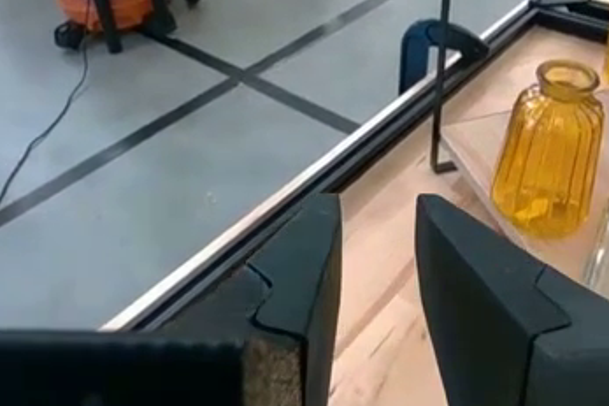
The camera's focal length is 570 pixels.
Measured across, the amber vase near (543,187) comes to 5.7 centimetres.
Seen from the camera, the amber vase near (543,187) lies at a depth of 36.9 centimetres.
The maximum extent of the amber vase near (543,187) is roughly 12.0 centimetres.
